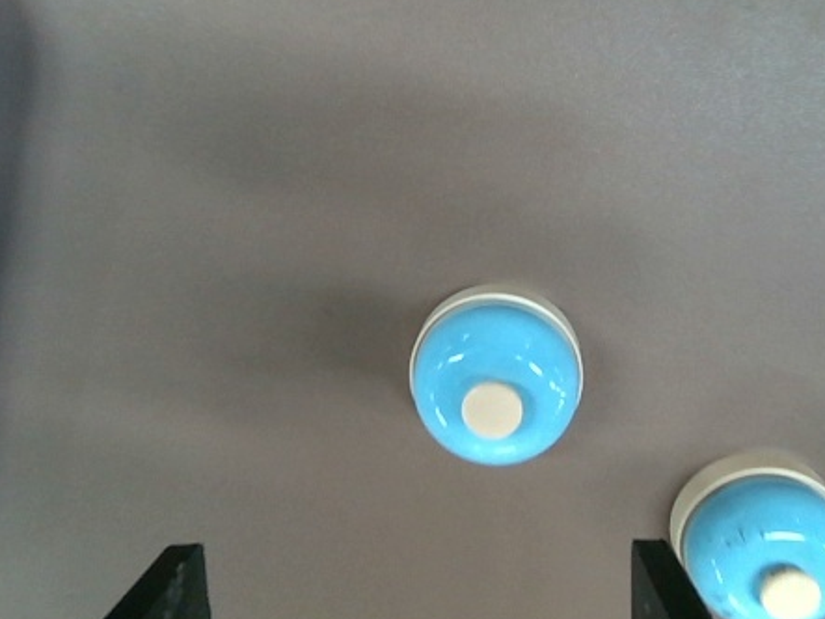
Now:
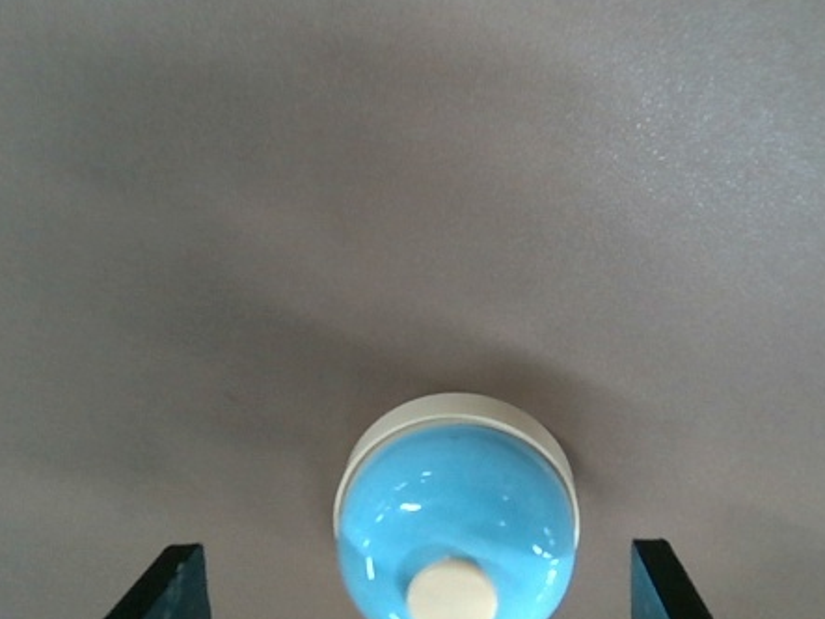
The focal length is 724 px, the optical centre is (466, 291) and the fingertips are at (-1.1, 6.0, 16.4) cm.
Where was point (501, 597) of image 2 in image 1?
[528, 408]
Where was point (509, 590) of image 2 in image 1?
[532, 402]
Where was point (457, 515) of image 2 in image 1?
[491, 357]
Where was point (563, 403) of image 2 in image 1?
[570, 296]
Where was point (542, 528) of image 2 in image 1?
[554, 368]
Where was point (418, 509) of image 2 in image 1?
[463, 356]
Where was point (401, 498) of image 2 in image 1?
[451, 351]
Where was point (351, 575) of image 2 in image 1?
[424, 407]
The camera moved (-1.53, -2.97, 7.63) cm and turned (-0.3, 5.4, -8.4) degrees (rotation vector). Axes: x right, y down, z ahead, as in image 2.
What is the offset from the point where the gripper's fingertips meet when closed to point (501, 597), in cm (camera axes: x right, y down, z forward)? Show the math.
Same point in image 1: (528, 408)
Lens distortion: small
Corrected for the turn = (528, 408) rotated by (0.3, -5.4, 8.4) degrees = (442, 407)
Parallax in y = 407 - 597 = -190 px
Pixels from centre = 407 - 291 = 116 px
Depth = (focal length * move down - pixels from centre * move ahead) / parallax = (724 * (-2.97) - 116 * 7.63) / (-190) = (-2150.28 - 885.08) / (-190) = -3035.36 / (-190) = 16.0 cm
Right of the camera = (x - centre x) * depth / focal length = (501 - 466) * 16.0 / 724 = 0.8 cm
Down from the camera = (y - centre y) * depth / focal length = (597 - 291) * 16.0 / 724 = 6.8 cm
Offset = (right, down, depth) - fingertips = (0.8, 6.8, 16.0) - (-1.1, 6.0, 16.4) = (1.9, 0.8, -0.4) cm
If I closed now, would that point be between the fingertips? yes
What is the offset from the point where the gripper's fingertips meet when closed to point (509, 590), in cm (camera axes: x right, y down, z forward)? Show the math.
Same point in image 1: (532, 402)
Lens distortion: small
Corrected for the turn = (532, 402) rotated by (0.3, -5.4, 8.4) degrees = (447, 401)
Parallax in y = 401 - 590 = -189 px
Pixels from centre = 401 - 291 = 110 px
Depth = (focal length * move down - pixels from centre * move ahead) / parallax = (724 * (-2.97) - 110 * 7.63) / (-189) = (-2150.28 - 839.3) / (-189) = -2989.58 / (-189) = 15.8 cm
Right of the camera = (x - centre x) * depth / focal length = (509 - 466) * 15.8 / 724 = 0.9 cm
Down from the camera = (y - centre y) * depth / focal length = (590 - 291) * 15.8 / 724 = 6.5 cm
Offset = (right, down, depth) - fingertips = (0.9, 6.5, 15.8) - (-1.1, 6.0, 16.4) = (2.0, 0.5, -0.6) cm
If I closed now, would that point be between the fingertips? maybe
